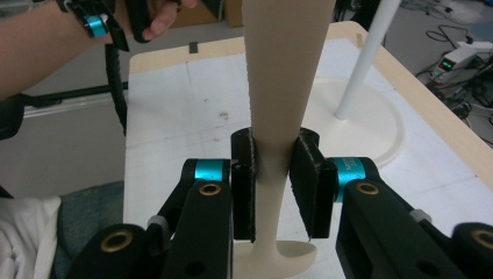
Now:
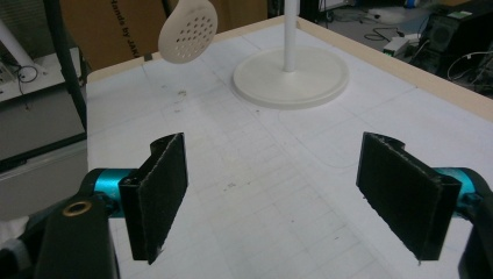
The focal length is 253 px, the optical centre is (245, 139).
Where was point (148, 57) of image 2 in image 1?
[193, 48]
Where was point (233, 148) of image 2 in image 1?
hidden
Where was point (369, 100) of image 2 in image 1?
[418, 181]
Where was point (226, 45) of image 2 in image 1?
hidden
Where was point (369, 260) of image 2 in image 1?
out of view
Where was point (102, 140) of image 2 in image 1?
[140, 157]
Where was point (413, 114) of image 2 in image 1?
[463, 215]
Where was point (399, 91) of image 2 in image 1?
[455, 176]
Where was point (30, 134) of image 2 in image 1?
[67, 74]
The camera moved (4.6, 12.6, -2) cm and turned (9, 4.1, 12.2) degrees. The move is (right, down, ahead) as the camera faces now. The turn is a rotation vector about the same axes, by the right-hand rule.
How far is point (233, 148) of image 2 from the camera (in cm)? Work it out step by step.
In image 1: hidden, so can't triangulate
Depth ≈ 34.6 cm
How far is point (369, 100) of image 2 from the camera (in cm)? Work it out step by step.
In image 1: (418, 181)
Lens distortion: small
Corrected for the turn = (418, 181) rotated by (-9, -4.1, -12.2) degrees = (406, 184)
Shift in y = 184 - 100 = 84 px
Pixels from centre = 184 - 139 = 45 px
Depth = (focal length * move down - pixels from centre * move ahead) / shift = (253 * 12.6 - 45 * (-2)) / 84 = (3187.8 - (-90)) / 84 = 3277.8 / 84 = 39.0 cm
